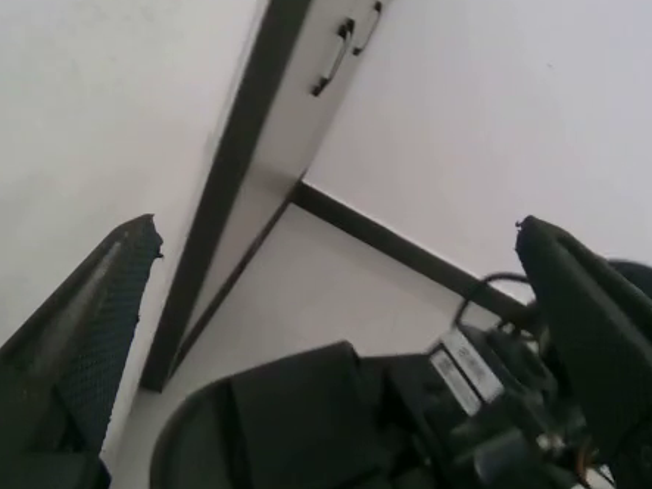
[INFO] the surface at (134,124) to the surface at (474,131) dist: 0.88 meters
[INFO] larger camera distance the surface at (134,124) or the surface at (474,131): The surface at (474,131)
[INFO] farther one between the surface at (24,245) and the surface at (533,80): The surface at (533,80)
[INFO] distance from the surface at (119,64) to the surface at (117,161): 0.05 meters
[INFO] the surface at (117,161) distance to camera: 0.23 meters
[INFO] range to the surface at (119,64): 0.20 meters
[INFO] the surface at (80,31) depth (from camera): 0.17 meters
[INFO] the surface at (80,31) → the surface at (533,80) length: 0.97 meters
